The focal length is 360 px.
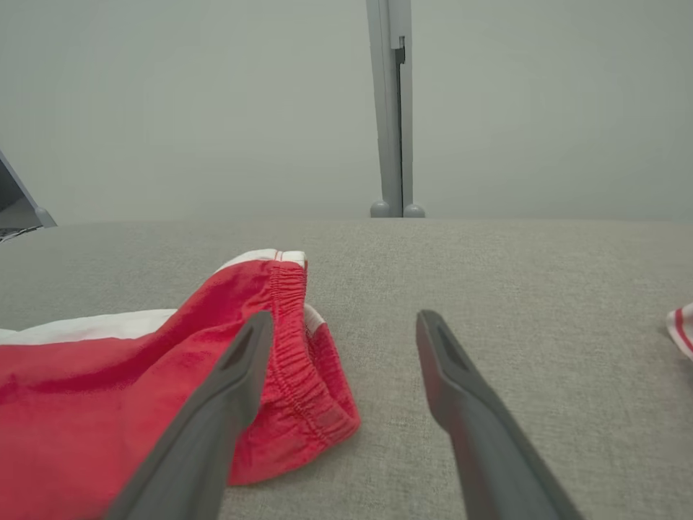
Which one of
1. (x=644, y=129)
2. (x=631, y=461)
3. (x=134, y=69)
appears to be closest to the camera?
(x=631, y=461)

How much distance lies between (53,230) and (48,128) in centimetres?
48.8

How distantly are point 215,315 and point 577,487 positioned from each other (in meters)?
0.196

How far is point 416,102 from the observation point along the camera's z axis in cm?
59.2

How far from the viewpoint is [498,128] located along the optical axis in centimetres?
58.0

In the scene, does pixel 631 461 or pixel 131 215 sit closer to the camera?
pixel 631 461

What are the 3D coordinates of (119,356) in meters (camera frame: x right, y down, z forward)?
(-0.138, 0.058, 0.207)

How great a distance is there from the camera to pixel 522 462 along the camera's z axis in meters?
0.060

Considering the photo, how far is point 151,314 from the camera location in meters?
0.269

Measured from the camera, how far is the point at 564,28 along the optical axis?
0.489 m

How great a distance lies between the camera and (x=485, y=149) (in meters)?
0.602

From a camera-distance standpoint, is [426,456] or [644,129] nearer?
[426,456]

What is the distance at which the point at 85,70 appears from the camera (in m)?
0.720

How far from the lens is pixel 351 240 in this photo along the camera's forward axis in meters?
0.357

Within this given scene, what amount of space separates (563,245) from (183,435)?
0.332 m

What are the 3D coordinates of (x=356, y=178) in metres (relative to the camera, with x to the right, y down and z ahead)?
(0.017, -0.159, 0.710)

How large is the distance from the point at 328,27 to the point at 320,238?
39.8 centimetres

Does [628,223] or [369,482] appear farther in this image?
[628,223]

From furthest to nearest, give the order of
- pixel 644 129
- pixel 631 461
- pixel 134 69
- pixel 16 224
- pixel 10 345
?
pixel 16 224, pixel 134 69, pixel 644 129, pixel 10 345, pixel 631 461

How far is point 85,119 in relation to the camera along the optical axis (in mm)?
788

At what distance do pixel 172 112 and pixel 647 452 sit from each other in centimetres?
84.5

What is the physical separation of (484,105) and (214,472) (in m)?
0.622

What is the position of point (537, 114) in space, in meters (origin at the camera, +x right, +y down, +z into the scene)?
(0.285, -0.218, 0.554)
